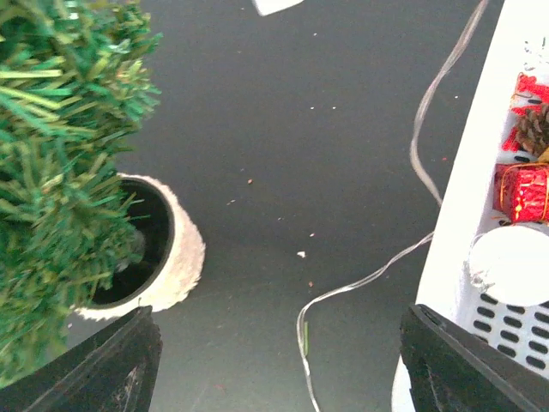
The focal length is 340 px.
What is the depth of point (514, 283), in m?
0.19
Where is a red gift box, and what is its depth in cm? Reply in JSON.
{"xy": [521, 184], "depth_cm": 21.0}
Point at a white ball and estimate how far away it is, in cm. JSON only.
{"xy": [508, 262], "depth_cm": 19.2}
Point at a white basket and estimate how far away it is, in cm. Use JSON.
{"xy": [517, 330], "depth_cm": 21.5}
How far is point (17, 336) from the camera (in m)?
0.12
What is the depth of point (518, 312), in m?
0.22
